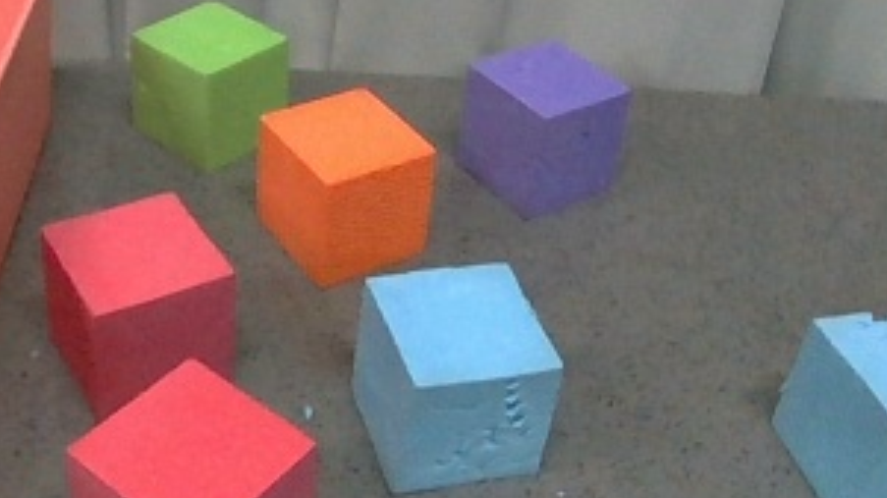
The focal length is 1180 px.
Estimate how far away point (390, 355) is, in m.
0.442
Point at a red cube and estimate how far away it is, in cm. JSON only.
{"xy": [198, 481], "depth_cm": 37.6}
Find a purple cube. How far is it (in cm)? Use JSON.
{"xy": [546, 119], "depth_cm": 57.7}
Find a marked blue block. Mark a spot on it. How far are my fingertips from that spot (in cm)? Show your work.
Where the fingertips would meet: at (424, 387), depth ≈ 10.2 cm
Marked blue block: at (455, 369), depth ≈ 42.6 cm
Ahead = object depth − fingertip depth = 42.6 − 10.2 = 32.4 cm
Right of the fingertips ≈ 4.4 cm
Down from the fingertips ≈ 5.3 cm
Distance = √(ahead² + right² + down²) = √(32.4² + 4.4² + 5.3²) = 33.1 cm
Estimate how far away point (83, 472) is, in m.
0.381
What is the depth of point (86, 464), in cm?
38.0
